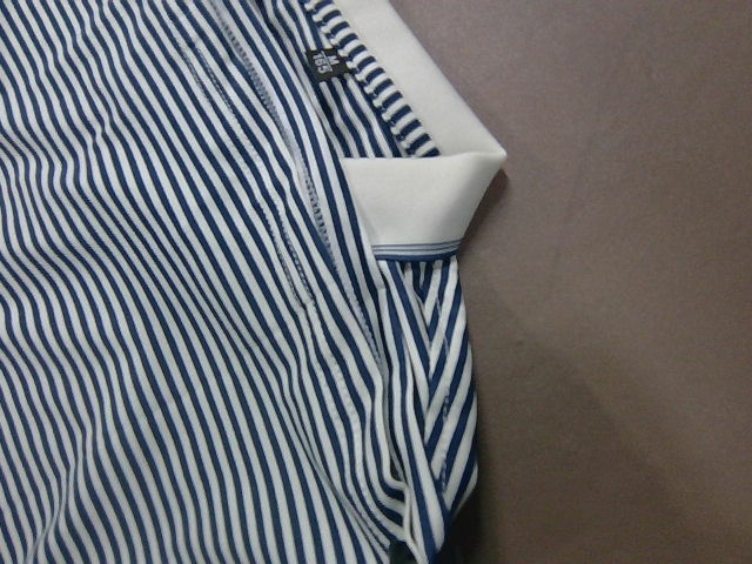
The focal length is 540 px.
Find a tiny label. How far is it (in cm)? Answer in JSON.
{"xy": [324, 61], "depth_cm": 22.0}
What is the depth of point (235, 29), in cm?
23.0
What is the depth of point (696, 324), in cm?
18.3
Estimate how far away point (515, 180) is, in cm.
20.4
